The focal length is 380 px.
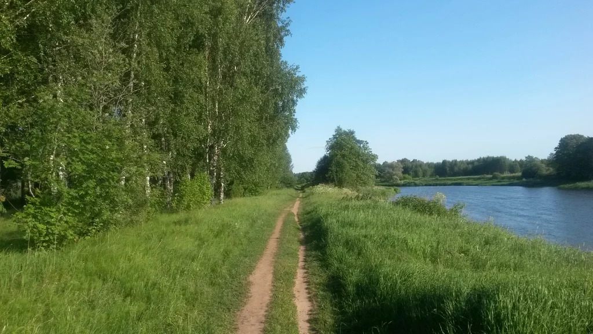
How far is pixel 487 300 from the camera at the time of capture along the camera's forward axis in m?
5.13

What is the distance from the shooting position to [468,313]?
17.0 feet

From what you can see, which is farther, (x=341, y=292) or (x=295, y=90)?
(x=295, y=90)

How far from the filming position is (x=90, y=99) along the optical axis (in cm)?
1285

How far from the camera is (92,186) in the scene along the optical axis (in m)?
9.26

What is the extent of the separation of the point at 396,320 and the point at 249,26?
2214 centimetres

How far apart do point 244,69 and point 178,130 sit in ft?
24.2

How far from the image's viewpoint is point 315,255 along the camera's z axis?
36.7 ft

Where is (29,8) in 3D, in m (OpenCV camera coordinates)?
(-9.07, -5.37, 13.03)

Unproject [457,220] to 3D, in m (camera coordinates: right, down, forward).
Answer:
(7.46, 2.46, 17.84)

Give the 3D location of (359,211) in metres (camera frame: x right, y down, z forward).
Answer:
(2.84, 2.03, 17.34)

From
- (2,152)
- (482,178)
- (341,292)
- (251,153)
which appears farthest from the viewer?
(482,178)

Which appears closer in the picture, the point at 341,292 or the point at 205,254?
the point at 341,292

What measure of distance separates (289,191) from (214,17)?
130 ft

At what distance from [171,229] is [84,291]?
5733 mm

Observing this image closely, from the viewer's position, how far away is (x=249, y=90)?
24172 millimetres

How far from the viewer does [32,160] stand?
354 inches

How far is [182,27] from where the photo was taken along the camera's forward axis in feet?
61.5

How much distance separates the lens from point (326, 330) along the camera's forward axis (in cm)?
611

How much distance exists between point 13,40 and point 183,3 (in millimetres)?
7079

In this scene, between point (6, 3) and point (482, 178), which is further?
point (482, 178)

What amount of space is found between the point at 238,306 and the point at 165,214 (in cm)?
1044

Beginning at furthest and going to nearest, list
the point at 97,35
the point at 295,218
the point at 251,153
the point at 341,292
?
the point at 251,153 → the point at 295,218 → the point at 97,35 → the point at 341,292
